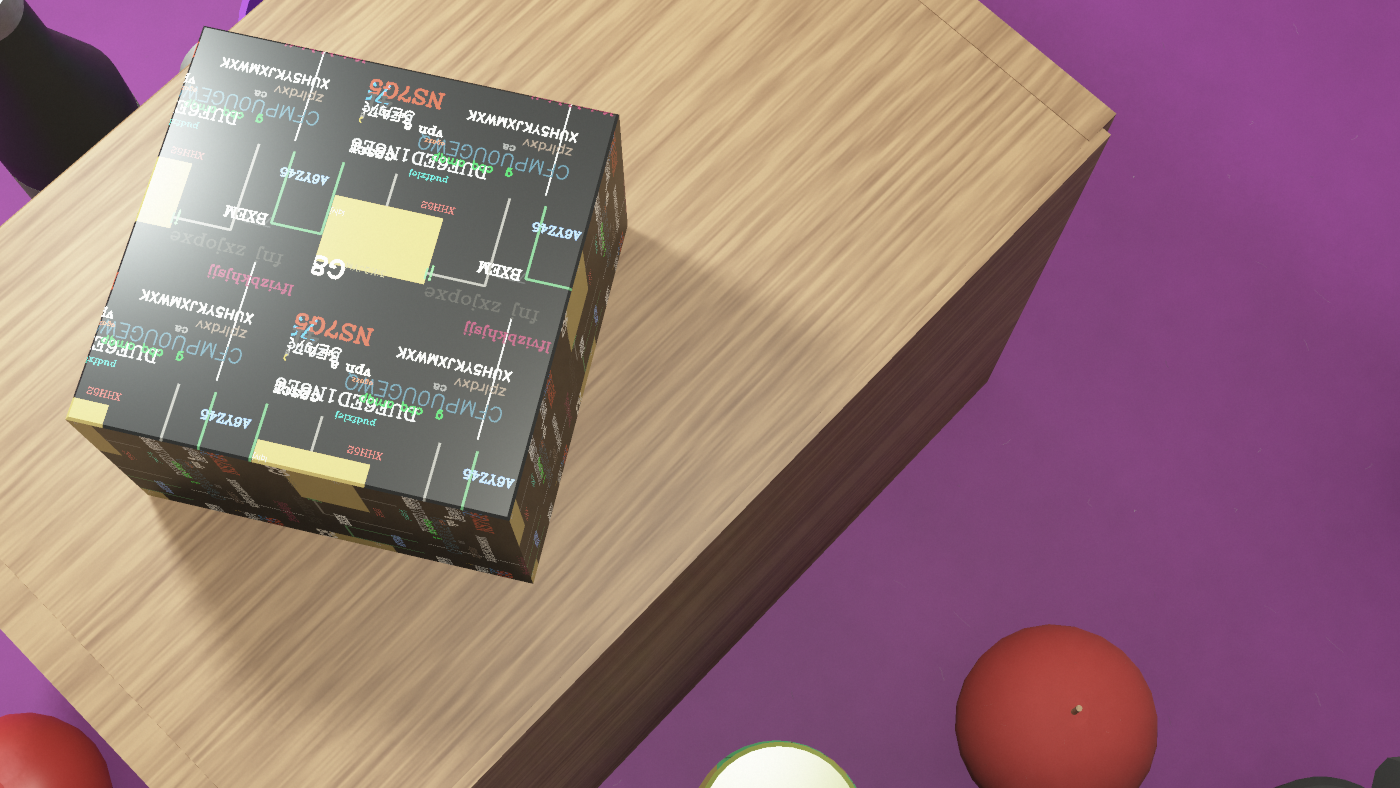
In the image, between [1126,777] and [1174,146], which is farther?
[1174,146]

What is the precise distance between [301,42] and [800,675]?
0.362 meters

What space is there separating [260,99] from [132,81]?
42.0cm

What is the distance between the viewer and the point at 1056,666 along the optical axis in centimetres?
75.2

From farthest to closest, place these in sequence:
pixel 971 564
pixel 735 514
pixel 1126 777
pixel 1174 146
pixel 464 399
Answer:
1. pixel 1174 146
2. pixel 971 564
3. pixel 1126 777
4. pixel 735 514
5. pixel 464 399

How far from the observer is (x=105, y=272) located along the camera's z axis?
0.597 m

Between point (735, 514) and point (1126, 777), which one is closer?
point (735, 514)

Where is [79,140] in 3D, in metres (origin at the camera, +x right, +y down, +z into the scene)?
(-0.247, -0.101, 0.739)

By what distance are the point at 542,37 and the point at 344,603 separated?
201 mm

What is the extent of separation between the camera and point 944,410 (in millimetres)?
813

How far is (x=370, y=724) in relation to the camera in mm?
554

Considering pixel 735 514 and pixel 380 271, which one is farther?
pixel 735 514

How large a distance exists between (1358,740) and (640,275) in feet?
1.391

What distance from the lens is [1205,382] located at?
867 millimetres

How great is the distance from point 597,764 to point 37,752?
0.227m

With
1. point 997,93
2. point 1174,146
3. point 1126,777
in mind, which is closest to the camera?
point 997,93

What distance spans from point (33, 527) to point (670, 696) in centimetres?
29.4

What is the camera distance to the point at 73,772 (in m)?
0.754

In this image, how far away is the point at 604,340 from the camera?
1.941ft

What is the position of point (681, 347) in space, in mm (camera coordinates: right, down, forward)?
(-6, -15, 591)

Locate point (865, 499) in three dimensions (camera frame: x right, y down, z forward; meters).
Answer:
(0.073, 0.047, 0.820)

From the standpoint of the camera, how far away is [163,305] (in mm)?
507

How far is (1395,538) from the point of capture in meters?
0.845
